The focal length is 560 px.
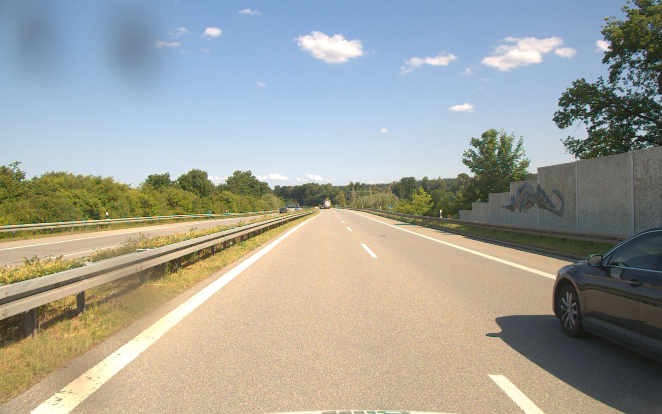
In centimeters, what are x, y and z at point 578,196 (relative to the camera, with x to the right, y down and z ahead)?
(970, -28, 2229)

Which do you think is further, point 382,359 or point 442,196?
point 442,196

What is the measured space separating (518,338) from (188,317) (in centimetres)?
432

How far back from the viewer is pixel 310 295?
9637 millimetres

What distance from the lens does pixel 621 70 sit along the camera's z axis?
44462mm

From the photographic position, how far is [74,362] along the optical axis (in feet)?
17.9

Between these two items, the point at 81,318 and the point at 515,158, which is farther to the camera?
the point at 515,158

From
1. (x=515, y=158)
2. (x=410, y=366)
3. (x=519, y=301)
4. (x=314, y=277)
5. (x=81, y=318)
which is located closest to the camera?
(x=410, y=366)

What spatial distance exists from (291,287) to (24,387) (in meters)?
6.06

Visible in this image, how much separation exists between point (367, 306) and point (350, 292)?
145 centimetres

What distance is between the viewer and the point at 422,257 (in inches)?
673

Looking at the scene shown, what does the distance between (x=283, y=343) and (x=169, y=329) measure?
1.59 m

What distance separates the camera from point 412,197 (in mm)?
79863

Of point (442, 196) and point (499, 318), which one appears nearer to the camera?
point (499, 318)

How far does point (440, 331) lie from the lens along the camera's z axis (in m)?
7.00

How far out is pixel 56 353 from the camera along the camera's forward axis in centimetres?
575

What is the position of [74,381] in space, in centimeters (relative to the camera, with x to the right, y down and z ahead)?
(-229, 149, 488)

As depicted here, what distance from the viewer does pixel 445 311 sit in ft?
27.1

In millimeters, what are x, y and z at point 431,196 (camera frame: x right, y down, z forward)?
(11322, -762, 66520)

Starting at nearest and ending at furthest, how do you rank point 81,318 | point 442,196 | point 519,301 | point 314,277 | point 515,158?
point 81,318 < point 519,301 < point 314,277 < point 515,158 < point 442,196

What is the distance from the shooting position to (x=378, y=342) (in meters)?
6.42

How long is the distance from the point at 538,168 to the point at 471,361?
22499 millimetres

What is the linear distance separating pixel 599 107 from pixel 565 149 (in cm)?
457
